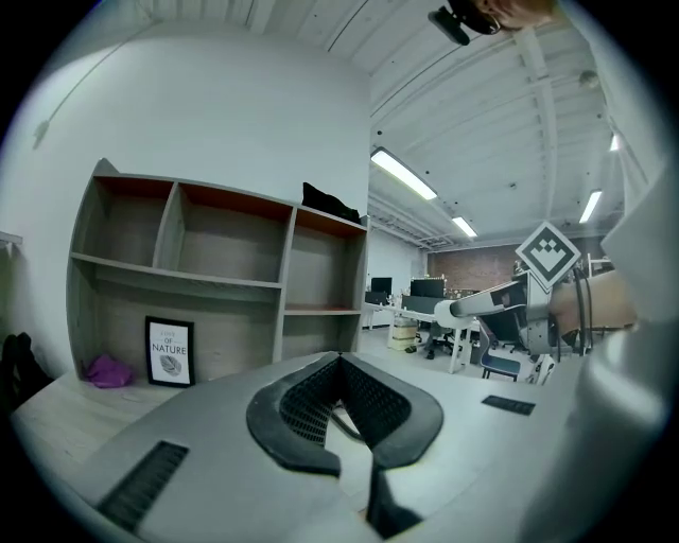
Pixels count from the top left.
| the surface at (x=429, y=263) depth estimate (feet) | 18 |
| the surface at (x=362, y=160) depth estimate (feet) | 2 |
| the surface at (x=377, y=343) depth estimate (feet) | 10 |
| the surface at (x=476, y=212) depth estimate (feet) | 9 |
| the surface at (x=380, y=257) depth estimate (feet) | 14 |
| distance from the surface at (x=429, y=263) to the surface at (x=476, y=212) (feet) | 9 |
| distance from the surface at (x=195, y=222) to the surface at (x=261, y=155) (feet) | 1 |
